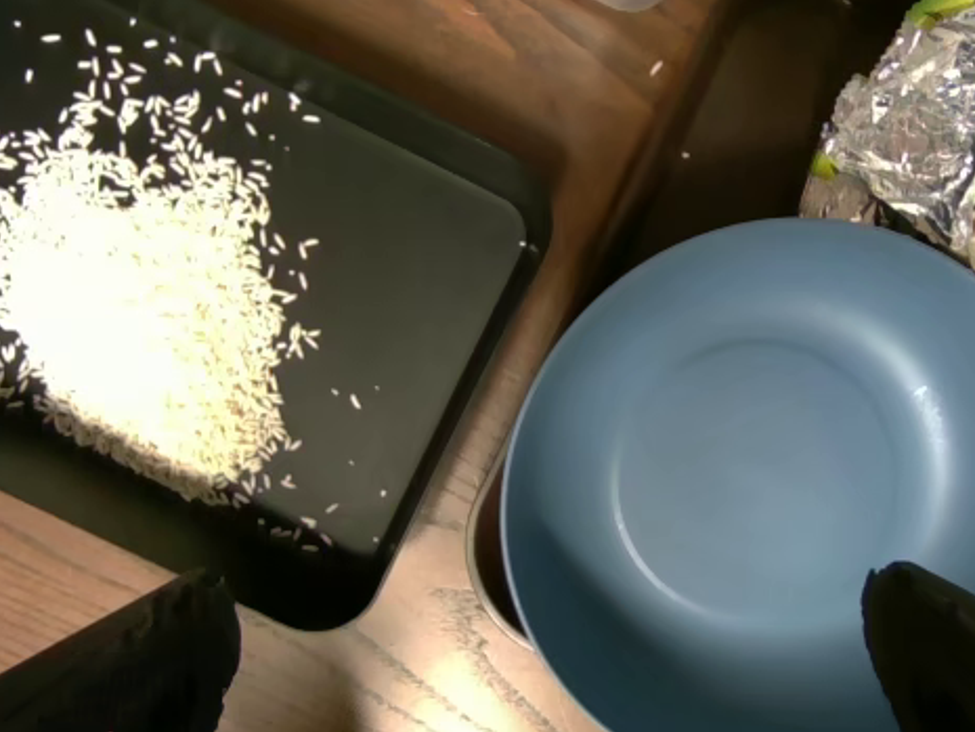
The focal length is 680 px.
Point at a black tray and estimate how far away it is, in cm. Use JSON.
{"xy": [422, 204], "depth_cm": 27.3}
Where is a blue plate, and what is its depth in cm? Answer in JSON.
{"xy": [799, 424], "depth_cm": 27.7}
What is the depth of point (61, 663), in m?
0.065
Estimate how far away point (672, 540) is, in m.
0.280
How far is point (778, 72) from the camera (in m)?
0.272
